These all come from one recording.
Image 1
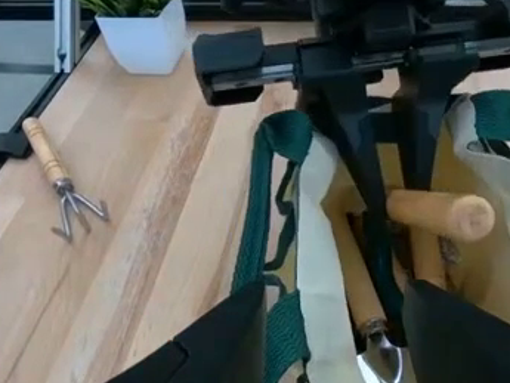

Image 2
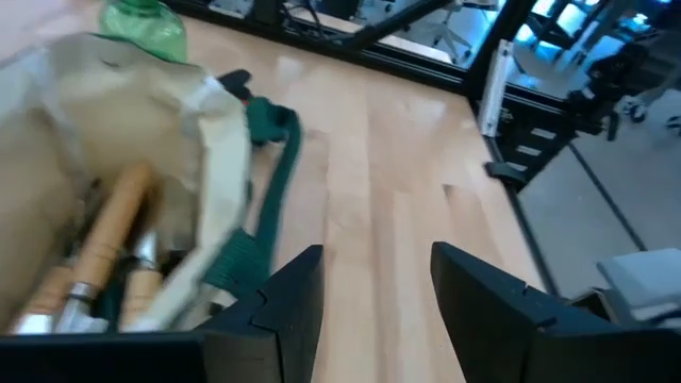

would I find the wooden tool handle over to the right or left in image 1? Right
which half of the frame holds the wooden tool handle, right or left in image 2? Left
